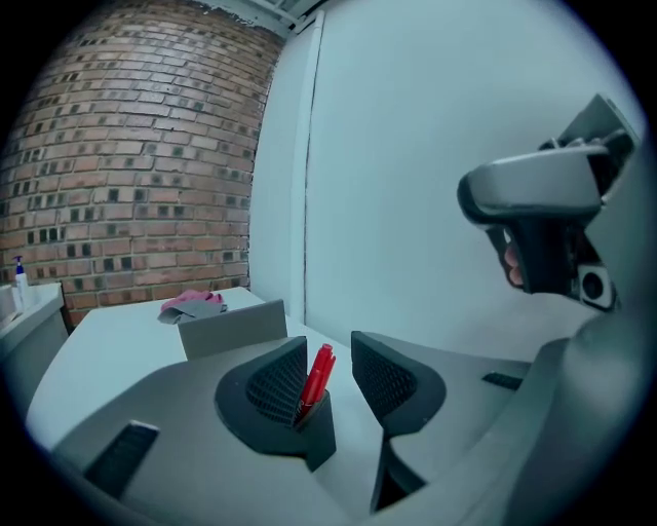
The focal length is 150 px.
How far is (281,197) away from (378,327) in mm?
463

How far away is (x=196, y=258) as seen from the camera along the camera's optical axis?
20.46 inches

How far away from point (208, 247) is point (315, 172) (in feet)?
1.750

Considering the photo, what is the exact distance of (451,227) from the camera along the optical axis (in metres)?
0.197

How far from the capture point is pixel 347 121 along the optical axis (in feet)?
0.965

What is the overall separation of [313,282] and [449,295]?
0.298 metres

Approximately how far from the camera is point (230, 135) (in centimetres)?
52.2

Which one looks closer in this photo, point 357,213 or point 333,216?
point 357,213

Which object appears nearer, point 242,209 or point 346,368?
point 346,368

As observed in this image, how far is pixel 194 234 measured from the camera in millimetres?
503

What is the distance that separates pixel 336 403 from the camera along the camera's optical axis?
173 millimetres

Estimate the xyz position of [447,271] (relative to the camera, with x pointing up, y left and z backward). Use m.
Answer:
(-0.012, -0.181, -0.206)

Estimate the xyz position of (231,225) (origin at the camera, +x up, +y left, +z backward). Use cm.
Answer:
(17.1, 43.8, -61.6)

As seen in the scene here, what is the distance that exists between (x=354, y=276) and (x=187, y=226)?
2.156ft

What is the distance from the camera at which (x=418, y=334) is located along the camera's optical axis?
23.9 cm

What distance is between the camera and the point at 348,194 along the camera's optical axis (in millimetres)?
312

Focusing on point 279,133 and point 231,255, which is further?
point 231,255
